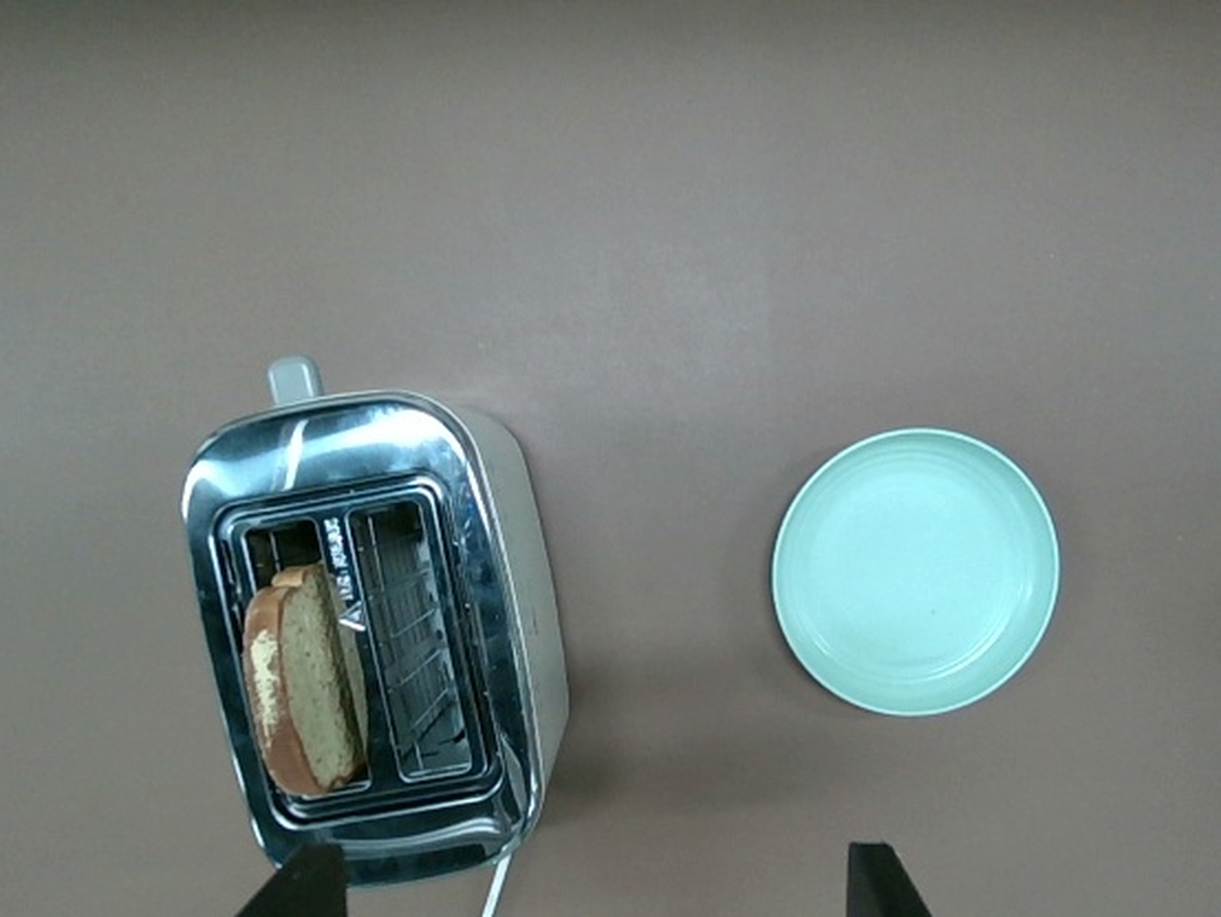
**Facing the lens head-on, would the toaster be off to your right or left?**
Right

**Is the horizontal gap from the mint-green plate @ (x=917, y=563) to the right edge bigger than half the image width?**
No

